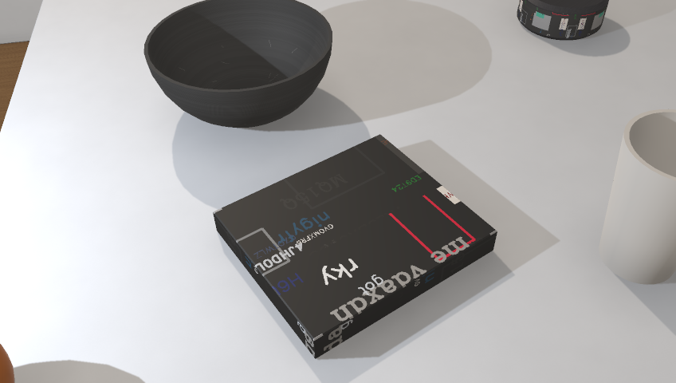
the bowl at (240,59) minus the box at (351,240) depth:
17.6 cm
front-most of the spot at pixel (355,311), the spot at pixel (493,17):
The spot at pixel (355,311)
nearest pick (the spot at pixel (583,33), the spot at pixel (38,270)):
The spot at pixel (38,270)
